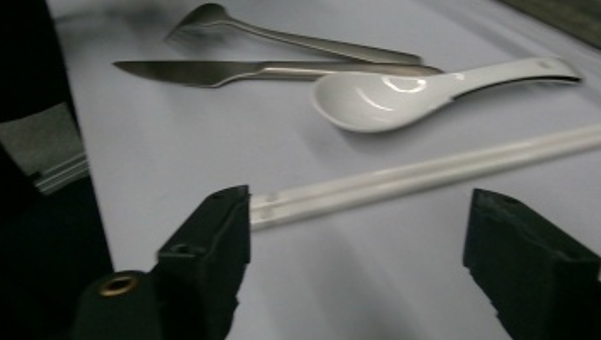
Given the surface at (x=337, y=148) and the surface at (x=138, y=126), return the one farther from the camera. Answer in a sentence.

Of the surface at (x=337, y=148) and the surface at (x=138, y=126), the one with the larger depth is the surface at (x=138, y=126).

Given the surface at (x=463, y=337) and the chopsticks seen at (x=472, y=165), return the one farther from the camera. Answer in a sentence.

Of the surface at (x=463, y=337) and the chopsticks seen at (x=472, y=165), the one with the larger depth is the chopsticks seen at (x=472, y=165).

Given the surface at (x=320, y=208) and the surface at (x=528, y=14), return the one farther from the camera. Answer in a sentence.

Of the surface at (x=320, y=208) and the surface at (x=528, y=14), the one with the larger depth is the surface at (x=528, y=14).

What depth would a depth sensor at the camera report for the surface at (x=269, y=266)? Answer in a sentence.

In this image, the depth of the surface at (x=269, y=266) is roughly 15.8 cm.

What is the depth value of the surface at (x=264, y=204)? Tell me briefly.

The surface at (x=264, y=204) is at a depth of 17.7 cm.

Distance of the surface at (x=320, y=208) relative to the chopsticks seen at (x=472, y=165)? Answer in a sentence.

The real-world distance between the chopsticks seen at (x=472, y=165) and the surface at (x=320, y=208) is approximately 7.2 cm.

